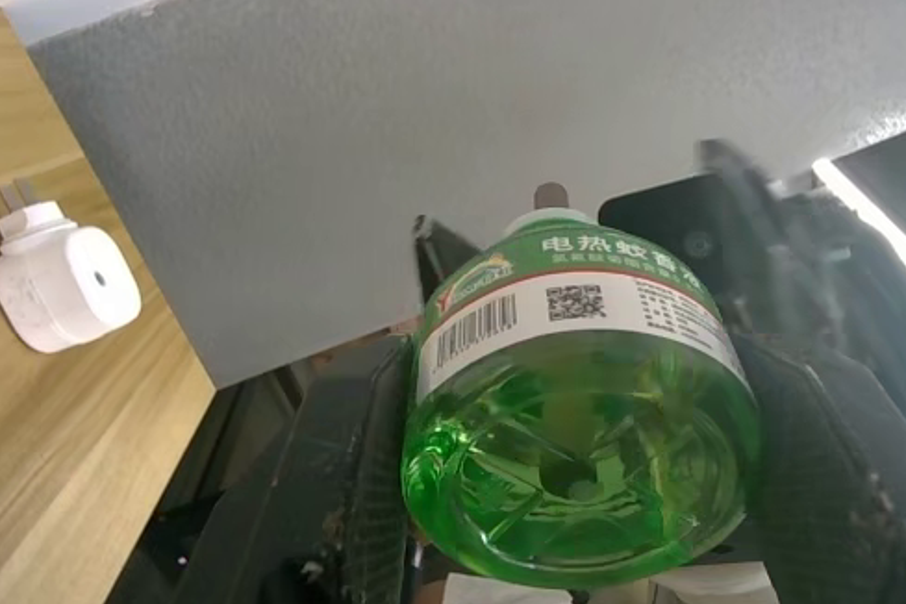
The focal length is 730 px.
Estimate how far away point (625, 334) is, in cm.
7.6
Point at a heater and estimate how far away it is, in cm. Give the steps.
Position in the image: (62, 278)
Opposite edges: (24, 206), (92, 342)
Span in the image = sqrt((92 - 24)**2 + (342 - 206)**2) = 152 px
Real span ~ 7.4 cm
Distance = focal length * real span / span in the image = 730 * 7.4 / 152 = 35.5 cm
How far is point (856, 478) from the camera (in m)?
0.06
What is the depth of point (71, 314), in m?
0.35
